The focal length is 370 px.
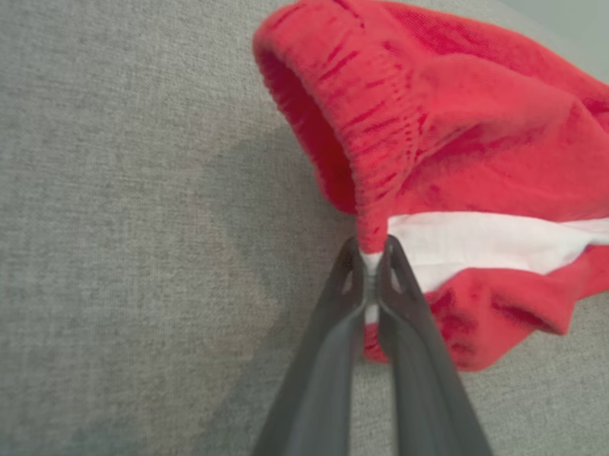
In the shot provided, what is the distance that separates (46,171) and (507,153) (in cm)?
13.7

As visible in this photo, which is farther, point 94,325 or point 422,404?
point 94,325

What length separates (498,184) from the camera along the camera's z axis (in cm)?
11.8

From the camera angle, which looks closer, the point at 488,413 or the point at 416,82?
the point at 416,82

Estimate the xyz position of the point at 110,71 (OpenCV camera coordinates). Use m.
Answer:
(-0.062, -0.050, 0.126)

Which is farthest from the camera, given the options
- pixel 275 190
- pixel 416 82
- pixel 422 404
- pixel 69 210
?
pixel 275 190

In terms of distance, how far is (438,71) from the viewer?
0.087m

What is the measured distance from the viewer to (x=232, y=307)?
0.112 m

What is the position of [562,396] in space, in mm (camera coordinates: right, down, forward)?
(114, 76, 150)

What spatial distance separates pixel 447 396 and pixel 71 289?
0.092 m

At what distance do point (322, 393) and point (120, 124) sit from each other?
0.335ft

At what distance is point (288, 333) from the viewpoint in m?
0.115

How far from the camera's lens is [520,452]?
0.133 meters

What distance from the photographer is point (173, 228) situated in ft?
0.375

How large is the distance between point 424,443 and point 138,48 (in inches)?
5.69

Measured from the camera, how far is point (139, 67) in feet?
0.430

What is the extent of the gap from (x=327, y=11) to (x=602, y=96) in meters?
0.162

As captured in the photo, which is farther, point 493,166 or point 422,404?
point 493,166

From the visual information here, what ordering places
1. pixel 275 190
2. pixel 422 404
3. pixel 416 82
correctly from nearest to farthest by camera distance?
pixel 422 404 → pixel 416 82 → pixel 275 190

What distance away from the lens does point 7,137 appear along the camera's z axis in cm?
10.8

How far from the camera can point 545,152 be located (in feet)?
0.393

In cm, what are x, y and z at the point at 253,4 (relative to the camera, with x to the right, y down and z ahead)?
(-2.2, -9.9, 16.6)
